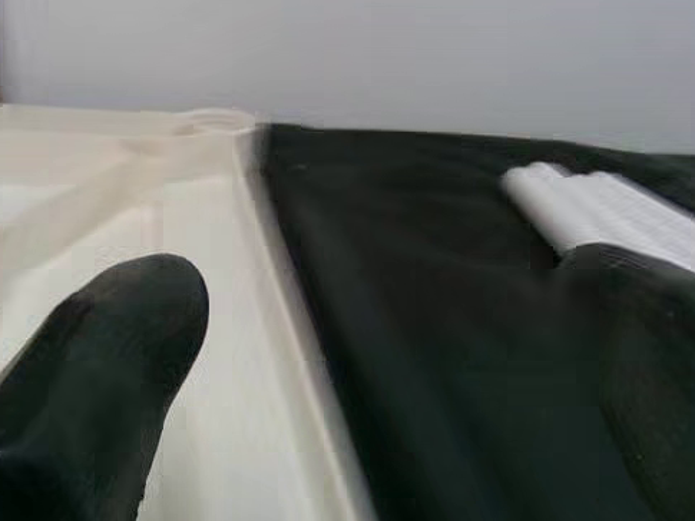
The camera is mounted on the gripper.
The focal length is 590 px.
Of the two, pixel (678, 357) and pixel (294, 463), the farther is pixel (294, 463).
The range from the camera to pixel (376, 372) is 24.5 cm.
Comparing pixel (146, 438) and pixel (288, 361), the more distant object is pixel (288, 361).
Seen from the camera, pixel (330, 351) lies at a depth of 24.9 cm.
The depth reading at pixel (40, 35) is 38.9 cm.
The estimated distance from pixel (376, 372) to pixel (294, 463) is 7.0 cm.
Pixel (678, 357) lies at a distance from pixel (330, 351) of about 18.6 cm.
